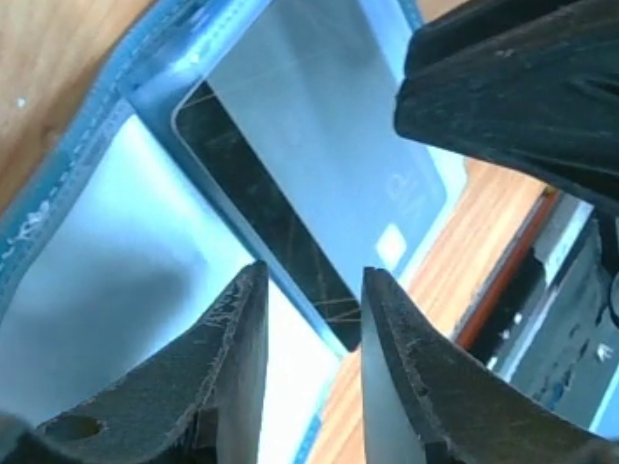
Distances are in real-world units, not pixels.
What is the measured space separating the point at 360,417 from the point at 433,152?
0.081m

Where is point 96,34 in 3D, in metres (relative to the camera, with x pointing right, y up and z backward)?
(-0.038, 0.036, -0.135)

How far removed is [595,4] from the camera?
5.06 inches

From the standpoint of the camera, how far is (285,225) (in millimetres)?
163

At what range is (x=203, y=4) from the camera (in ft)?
0.462

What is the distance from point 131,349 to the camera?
140 millimetres

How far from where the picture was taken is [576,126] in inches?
5.64

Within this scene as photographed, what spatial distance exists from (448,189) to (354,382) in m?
0.062

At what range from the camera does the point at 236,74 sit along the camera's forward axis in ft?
0.473

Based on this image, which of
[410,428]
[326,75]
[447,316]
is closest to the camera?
[410,428]

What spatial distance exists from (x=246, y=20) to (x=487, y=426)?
0.095 meters

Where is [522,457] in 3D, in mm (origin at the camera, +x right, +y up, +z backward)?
(19, -20, -66)

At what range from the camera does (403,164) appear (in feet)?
0.627

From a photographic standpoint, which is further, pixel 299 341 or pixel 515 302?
pixel 515 302

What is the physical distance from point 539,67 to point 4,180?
96 millimetres

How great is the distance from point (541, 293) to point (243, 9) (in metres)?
0.213

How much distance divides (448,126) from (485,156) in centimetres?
1.0

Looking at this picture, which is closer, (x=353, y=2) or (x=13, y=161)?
(x=13, y=161)

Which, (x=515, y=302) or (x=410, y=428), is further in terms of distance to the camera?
(x=515, y=302)

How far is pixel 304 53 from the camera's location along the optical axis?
15.7 cm

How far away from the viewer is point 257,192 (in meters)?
0.155

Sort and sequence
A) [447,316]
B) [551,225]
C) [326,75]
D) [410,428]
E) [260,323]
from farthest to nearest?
[551,225]
[447,316]
[326,75]
[260,323]
[410,428]

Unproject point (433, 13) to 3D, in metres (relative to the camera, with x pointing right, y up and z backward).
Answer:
(0.036, 0.063, -0.214)
